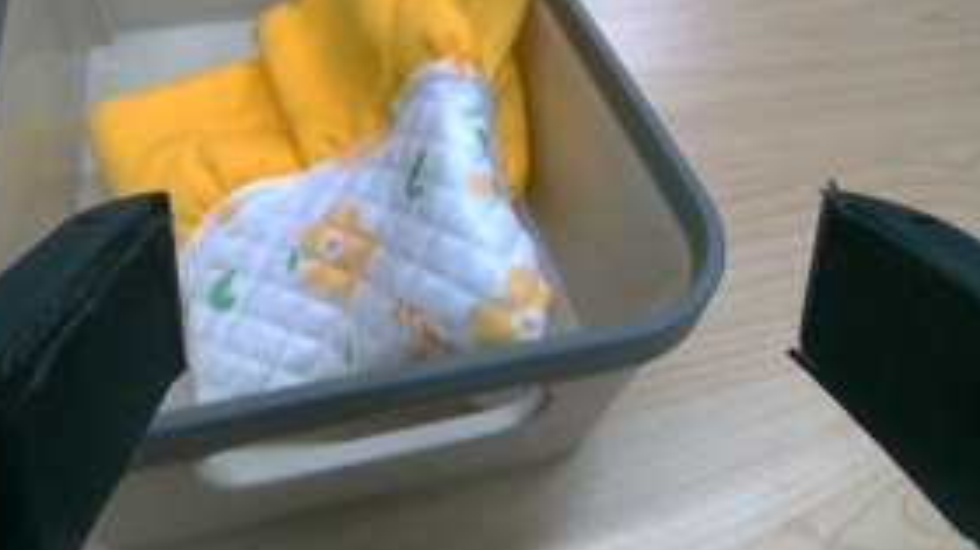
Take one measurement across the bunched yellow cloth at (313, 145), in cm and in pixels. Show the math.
Actual span ≈ 14.7 cm
Endpoints: (109, 185), (518, 107)
Span in pixels = √((518 − 109)² + (185 − 107)²) = 416 px
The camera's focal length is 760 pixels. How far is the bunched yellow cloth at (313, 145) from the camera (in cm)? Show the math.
Distance = focal length × actual span ÷ span in pixels = 760 × 14.7 ÷ 416 = 26.9 cm
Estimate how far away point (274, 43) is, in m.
0.285
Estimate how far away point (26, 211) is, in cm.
23.3
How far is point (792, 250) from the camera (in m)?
0.311
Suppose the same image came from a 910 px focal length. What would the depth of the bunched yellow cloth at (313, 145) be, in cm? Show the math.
Distance = focal length × actual span ÷ span in pixels = 910 × 14.7 ÷ 416 = 32.2 cm
